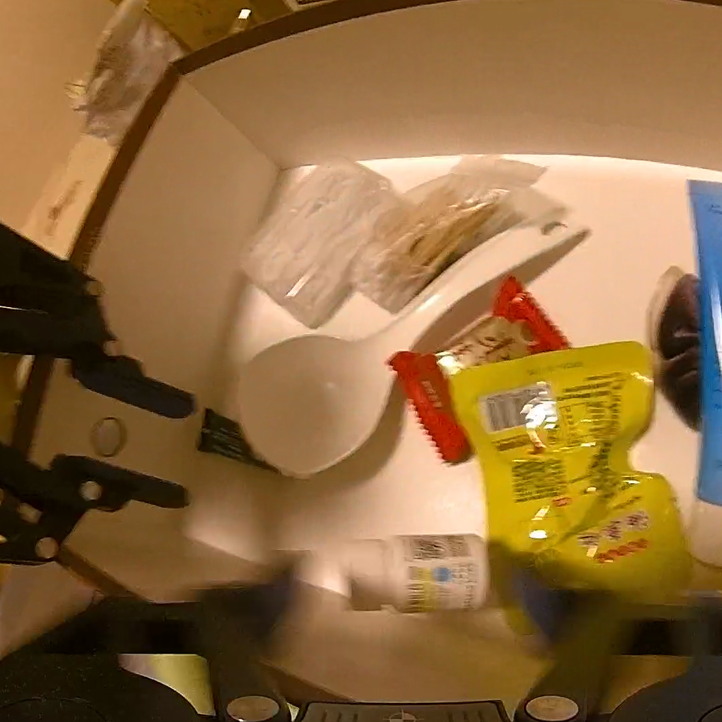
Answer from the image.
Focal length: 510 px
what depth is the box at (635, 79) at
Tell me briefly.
Looking through the camera, the box at (635, 79) is about 16 centimetres away.

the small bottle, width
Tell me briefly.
The real width of the small bottle is roughly 2 centimetres.

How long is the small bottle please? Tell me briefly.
From one end to the other, the small bottle is roughly 4 centimetres.

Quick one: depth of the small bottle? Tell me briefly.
The range from the camera to the small bottle is 14 centimetres.

